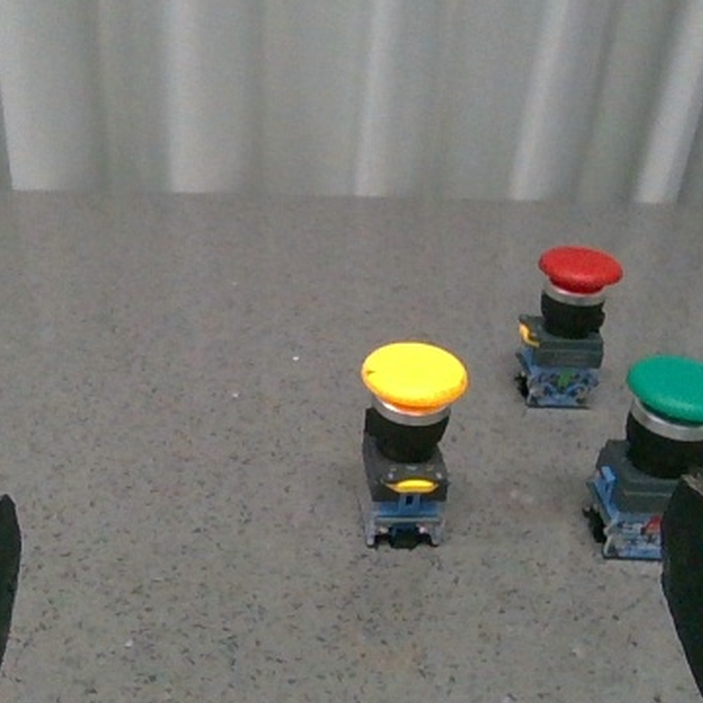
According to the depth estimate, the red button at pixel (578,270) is 36.4 centimeters from the camera.
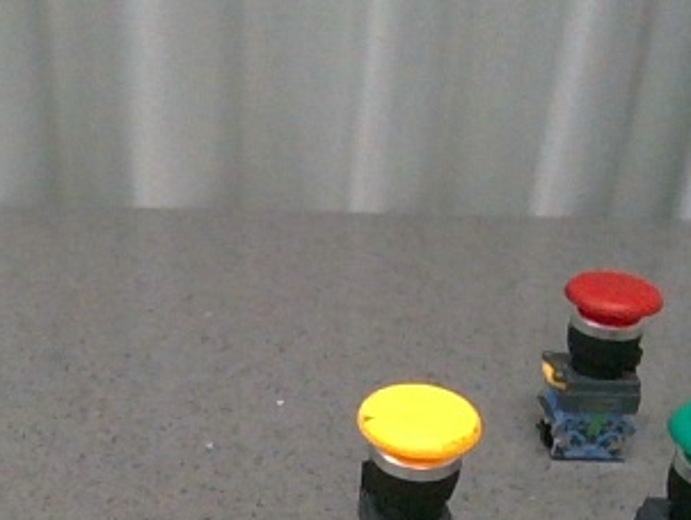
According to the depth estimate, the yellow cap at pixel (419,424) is 28.2 centimeters from the camera.
